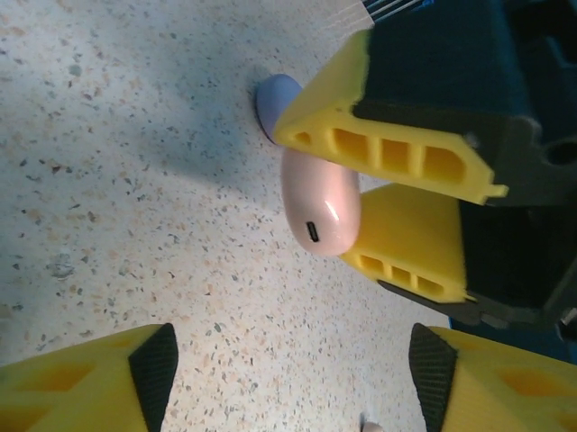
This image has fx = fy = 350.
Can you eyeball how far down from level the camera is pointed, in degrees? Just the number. 31
